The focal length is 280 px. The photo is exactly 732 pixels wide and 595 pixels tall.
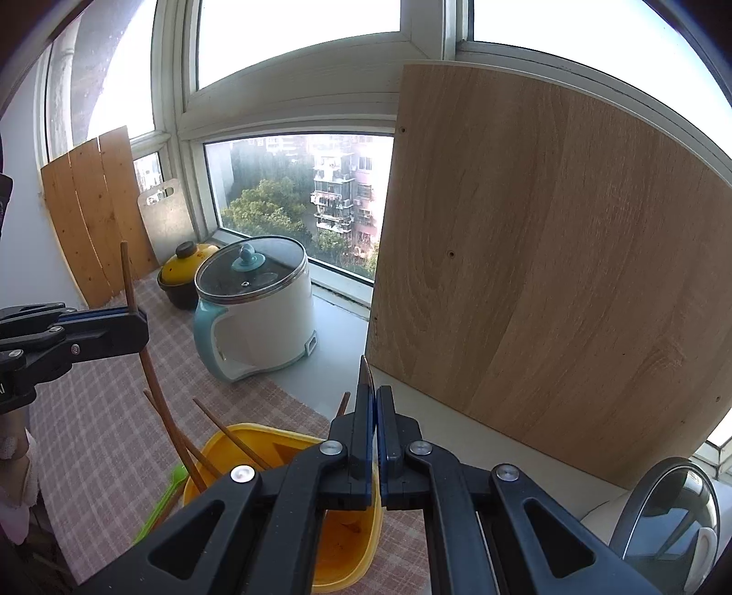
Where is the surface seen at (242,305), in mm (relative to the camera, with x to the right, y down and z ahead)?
(-153, -16, 318)

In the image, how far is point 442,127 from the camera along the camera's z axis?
0.226 m

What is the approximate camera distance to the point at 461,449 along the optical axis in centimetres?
32.8

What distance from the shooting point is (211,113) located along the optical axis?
42.8 centimetres

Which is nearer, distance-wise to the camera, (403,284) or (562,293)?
(562,293)

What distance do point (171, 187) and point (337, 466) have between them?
870 millimetres

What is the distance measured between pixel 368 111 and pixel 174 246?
70.1 centimetres

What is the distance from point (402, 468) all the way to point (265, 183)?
653 mm

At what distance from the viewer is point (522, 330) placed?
271 millimetres

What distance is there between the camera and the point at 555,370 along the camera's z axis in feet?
0.861

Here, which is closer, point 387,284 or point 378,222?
point 387,284

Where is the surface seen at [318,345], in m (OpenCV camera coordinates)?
(-0.084, 0.046, 0.462)

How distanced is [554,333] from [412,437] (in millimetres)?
242

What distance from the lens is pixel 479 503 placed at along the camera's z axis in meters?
0.064

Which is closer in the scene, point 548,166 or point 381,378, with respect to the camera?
point 548,166

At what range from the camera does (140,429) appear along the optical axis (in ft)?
1.005

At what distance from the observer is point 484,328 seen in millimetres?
298
